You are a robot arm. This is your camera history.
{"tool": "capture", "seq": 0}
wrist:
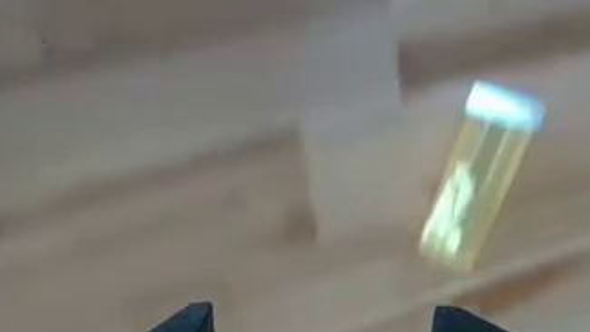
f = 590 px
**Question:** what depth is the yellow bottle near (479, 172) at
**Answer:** 9.8 inches

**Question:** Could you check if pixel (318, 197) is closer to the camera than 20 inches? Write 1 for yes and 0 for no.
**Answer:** 1

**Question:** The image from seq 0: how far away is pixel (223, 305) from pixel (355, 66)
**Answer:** 4.3 inches

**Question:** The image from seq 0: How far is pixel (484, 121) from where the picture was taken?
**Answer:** 9.7 inches

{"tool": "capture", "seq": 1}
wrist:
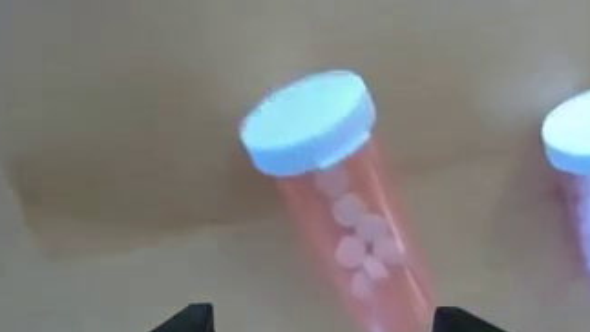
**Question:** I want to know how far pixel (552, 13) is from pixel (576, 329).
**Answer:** 4.9 inches

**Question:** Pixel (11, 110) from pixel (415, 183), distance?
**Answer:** 4.5 inches

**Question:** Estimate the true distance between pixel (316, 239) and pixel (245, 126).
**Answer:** 1.7 inches

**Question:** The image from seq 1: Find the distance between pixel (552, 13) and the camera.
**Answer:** 6.7 inches

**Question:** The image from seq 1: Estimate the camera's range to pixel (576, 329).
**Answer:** 8.9 inches

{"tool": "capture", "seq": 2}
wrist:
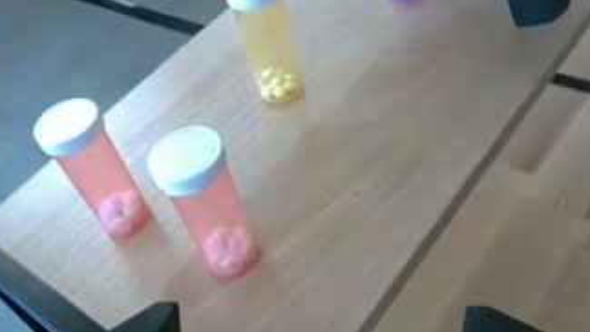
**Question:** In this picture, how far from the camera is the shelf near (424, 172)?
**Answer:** 10.0 inches

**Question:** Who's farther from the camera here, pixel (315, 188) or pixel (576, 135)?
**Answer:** pixel (576, 135)

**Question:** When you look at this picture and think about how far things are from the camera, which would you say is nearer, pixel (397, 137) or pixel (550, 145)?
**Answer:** pixel (397, 137)

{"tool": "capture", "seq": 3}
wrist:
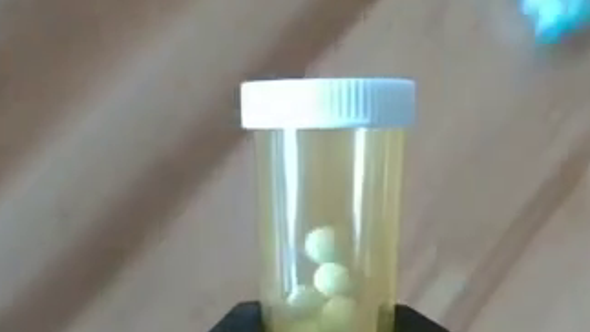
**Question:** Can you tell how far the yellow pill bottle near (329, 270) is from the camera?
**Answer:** 3.5 inches

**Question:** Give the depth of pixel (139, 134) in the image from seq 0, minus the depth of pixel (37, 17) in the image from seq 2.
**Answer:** -96.8 inches

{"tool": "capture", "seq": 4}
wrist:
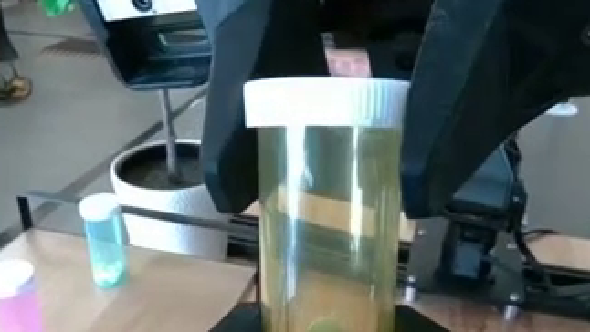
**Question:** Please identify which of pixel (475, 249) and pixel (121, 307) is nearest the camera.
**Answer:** pixel (121, 307)

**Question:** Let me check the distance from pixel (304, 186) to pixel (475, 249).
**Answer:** 22.5 inches

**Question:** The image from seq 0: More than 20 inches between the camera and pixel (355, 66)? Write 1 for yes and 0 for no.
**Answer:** 0

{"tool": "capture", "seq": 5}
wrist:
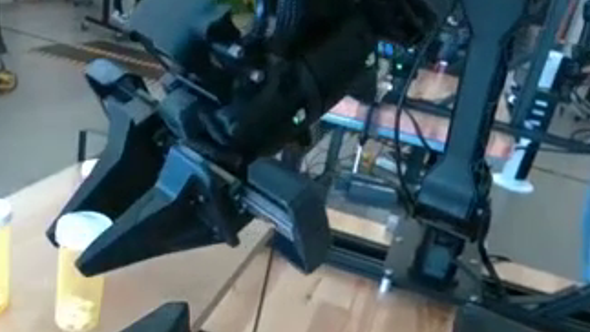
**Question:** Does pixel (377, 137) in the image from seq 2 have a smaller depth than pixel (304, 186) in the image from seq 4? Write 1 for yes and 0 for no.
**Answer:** 0

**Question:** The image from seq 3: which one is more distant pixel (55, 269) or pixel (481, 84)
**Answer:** pixel (481, 84)

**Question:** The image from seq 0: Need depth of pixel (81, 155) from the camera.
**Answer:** 8.3 inches

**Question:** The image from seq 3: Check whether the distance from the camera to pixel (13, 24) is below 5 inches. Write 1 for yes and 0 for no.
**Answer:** 0

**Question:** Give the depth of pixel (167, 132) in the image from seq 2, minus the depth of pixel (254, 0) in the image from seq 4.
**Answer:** 7.3 inches

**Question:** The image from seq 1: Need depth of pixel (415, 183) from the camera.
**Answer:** 7.1 inches

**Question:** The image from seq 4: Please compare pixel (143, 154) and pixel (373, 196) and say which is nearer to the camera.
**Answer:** pixel (373, 196)

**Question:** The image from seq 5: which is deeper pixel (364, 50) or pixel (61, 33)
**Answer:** pixel (61, 33)

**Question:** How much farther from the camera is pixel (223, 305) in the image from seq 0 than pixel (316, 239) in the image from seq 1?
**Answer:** 2.6 inches

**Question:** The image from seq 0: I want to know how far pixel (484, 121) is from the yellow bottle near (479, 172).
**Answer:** 0.8 inches

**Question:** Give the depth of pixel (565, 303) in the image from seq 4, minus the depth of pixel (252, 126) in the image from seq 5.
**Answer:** 11.6 inches

